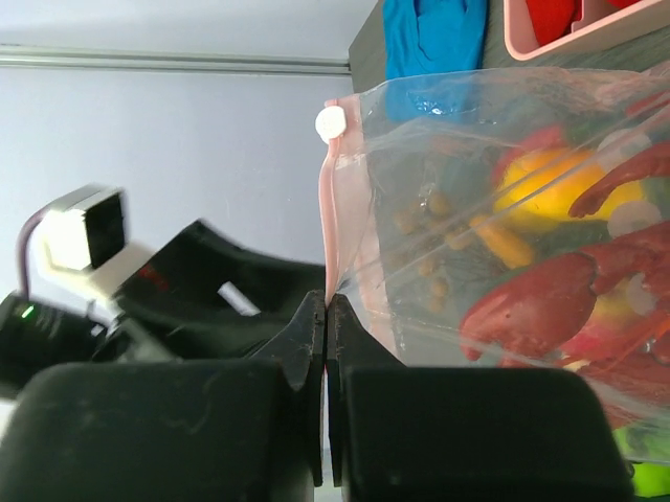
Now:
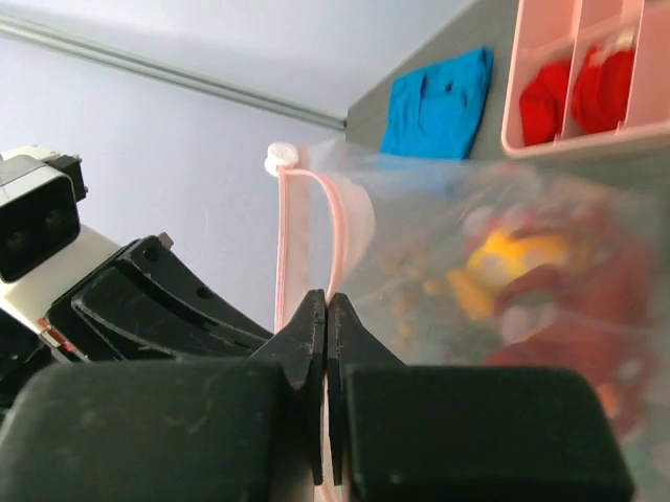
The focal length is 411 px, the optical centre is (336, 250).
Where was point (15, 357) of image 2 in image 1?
moved
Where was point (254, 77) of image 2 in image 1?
[238, 41]
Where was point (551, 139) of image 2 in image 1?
[568, 30]
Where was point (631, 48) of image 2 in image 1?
out of view
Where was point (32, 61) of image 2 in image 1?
[18, 84]
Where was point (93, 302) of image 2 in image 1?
moved
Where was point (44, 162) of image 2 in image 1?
moved
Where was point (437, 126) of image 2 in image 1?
[438, 45]
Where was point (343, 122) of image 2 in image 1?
[347, 65]
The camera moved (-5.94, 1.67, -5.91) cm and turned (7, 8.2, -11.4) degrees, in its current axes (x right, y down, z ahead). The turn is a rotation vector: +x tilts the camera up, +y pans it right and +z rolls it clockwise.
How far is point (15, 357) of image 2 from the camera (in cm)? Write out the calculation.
Match in image 1: it moved, so can't triangulate
Depth by eye: about 22.2 cm
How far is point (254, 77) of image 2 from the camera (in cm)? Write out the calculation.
Match in image 1: (238, 41)
Lens distortion: small
Without the rotation = (238, 41) rotated by (-7, -8.2, 11.4) degrees = (219, 74)
Shift in x = 219 - 254 = -35 px
Pixels from centre = 219 - 336 = -117 px
Depth = (focal length * move right - pixels from centre * move ahead) / shift = (411 * (-5.94) - (-117) * (-5.91)) / (-35) = (-2441.34 - 691.47) / (-35) = -3132.81 / (-35) = 89.5 cm
